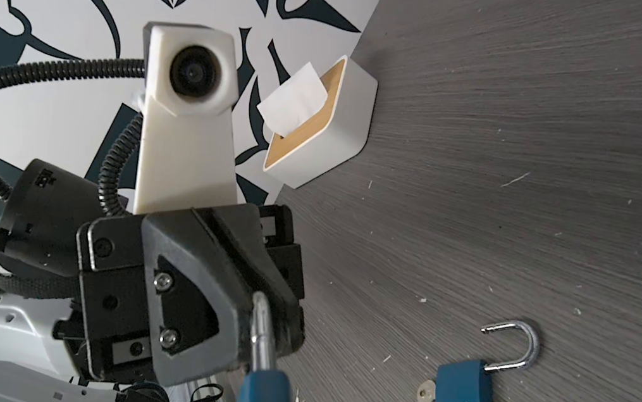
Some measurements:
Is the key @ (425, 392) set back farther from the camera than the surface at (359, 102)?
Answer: No
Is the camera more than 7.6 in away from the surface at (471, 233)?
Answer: Yes
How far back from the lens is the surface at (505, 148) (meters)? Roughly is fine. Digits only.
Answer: 0.38
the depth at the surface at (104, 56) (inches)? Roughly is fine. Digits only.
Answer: 25
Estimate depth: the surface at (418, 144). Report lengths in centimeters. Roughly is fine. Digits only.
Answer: 48
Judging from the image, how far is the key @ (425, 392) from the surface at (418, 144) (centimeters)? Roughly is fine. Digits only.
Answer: 25
